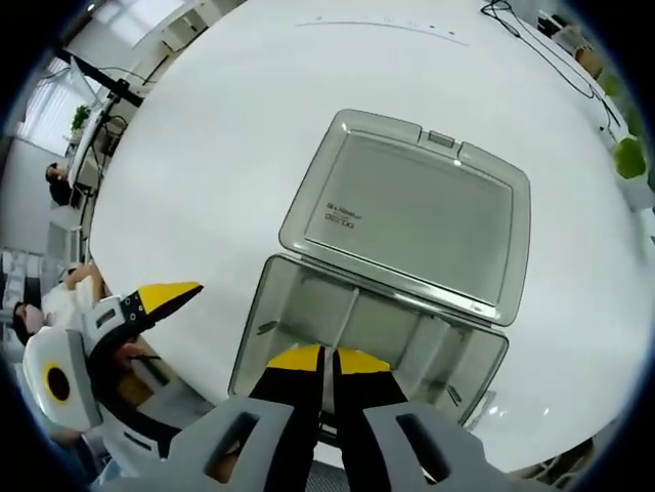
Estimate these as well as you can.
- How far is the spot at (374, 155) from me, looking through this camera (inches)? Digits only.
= 5.6
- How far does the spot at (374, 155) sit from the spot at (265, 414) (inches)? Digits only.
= 6.2
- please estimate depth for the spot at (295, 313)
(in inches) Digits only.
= 6.5
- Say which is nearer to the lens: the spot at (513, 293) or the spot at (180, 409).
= spot at (513, 293)
